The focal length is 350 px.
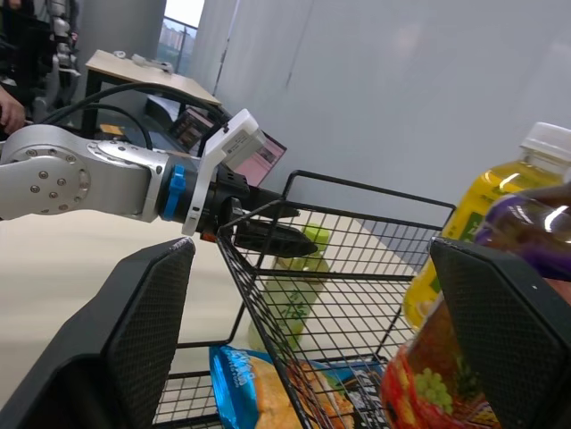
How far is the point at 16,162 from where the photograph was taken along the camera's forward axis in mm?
223

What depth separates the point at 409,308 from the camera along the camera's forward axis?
0.227 m

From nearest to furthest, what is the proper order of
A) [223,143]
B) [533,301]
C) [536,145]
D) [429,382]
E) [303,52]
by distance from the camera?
[533,301]
[429,382]
[536,145]
[223,143]
[303,52]

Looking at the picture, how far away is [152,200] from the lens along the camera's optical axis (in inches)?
10.52

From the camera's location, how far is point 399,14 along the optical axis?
873 millimetres

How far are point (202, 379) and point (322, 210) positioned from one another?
17.8cm

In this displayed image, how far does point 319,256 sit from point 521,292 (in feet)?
0.820

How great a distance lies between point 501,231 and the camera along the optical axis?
129mm

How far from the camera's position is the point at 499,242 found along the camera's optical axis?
12.9cm

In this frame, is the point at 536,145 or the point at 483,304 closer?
the point at 483,304

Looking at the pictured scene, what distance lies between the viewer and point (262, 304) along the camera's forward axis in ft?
0.666

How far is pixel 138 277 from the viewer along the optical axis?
7.0cm

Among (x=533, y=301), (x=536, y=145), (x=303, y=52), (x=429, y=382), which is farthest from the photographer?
(x=303, y=52)

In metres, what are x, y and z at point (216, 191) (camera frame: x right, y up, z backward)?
(-0.057, 0.020, -0.276)

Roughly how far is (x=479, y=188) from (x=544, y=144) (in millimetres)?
40

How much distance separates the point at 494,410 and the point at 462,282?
0.028 metres

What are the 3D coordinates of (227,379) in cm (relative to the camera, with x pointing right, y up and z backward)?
(-4.0, -10.7, -22.9)

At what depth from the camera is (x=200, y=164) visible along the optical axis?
0.911 ft

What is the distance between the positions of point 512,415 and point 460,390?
0.224 ft

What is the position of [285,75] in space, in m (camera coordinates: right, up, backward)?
(-0.011, 0.553, -1.353)

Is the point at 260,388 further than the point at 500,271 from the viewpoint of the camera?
Yes

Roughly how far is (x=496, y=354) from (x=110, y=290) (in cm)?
8.0
